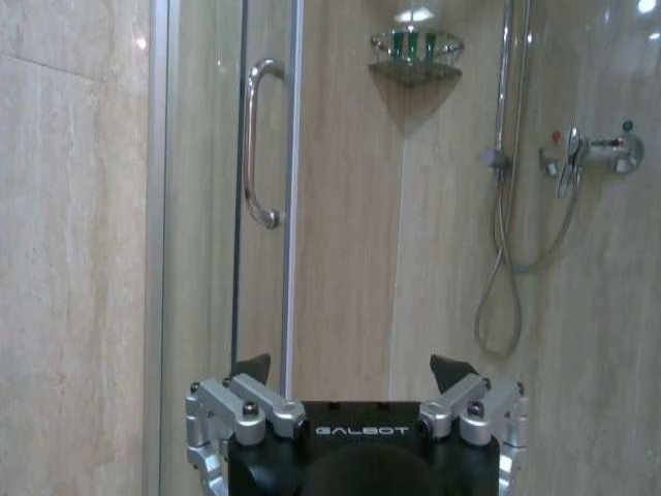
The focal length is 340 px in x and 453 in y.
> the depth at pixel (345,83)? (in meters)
approx. 1.057 meters
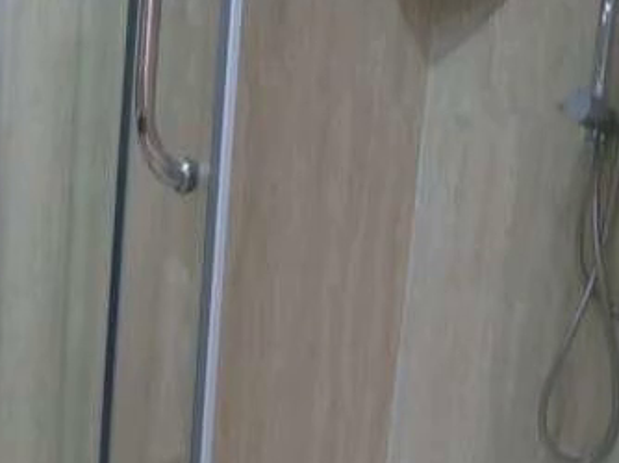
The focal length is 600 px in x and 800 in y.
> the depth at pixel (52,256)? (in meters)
approx. 0.765 meters
